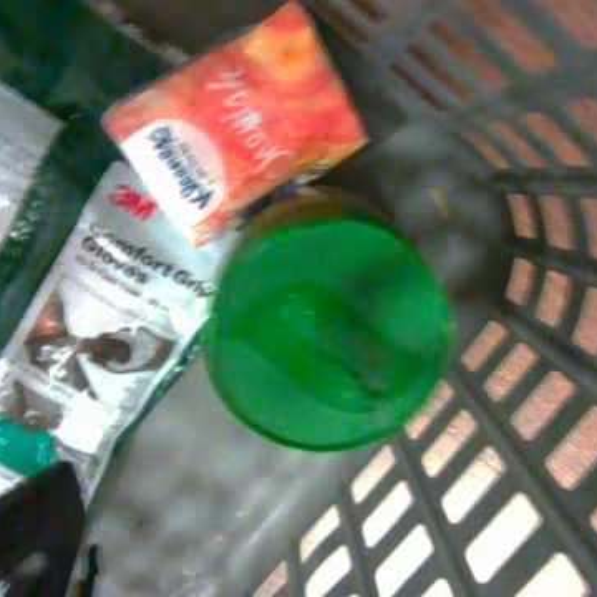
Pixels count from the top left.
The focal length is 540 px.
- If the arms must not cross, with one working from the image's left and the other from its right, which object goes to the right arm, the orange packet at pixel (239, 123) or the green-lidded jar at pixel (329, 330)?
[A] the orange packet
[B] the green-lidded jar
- [B]
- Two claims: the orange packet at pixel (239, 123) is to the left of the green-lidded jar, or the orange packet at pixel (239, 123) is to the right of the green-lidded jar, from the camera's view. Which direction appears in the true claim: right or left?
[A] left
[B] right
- [A]
